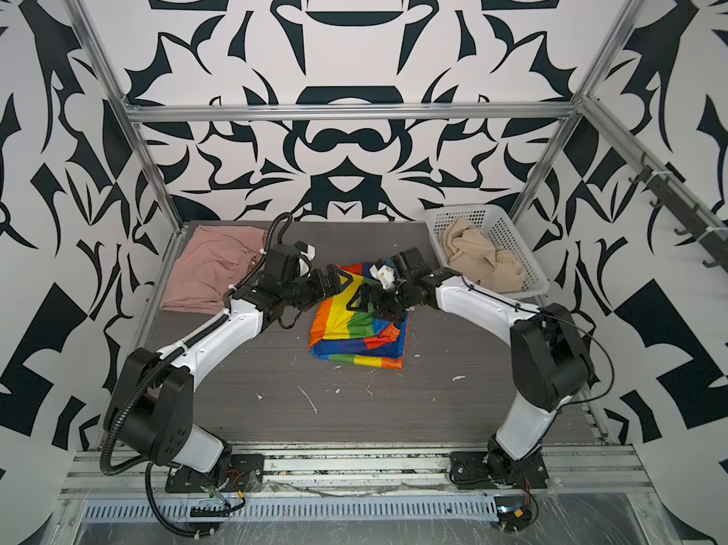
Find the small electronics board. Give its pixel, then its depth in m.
(513, 514), 0.714 m
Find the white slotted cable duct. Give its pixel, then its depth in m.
(414, 509), 0.718 m
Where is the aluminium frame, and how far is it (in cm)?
(412, 474), 76.5 cm
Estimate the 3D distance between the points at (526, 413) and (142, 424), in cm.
56.5
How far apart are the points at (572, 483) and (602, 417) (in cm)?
22.3
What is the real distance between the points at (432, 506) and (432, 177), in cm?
90.1
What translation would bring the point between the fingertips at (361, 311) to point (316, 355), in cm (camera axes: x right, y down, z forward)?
-11.8, 11.7, 1.8
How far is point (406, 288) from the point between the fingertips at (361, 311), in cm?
16.8
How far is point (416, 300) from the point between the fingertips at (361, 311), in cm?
21.8
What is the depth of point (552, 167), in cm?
107.7
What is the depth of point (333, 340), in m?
0.914
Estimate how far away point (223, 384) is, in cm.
89.5
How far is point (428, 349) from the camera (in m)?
0.936
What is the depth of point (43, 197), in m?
0.700
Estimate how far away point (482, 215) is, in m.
1.175
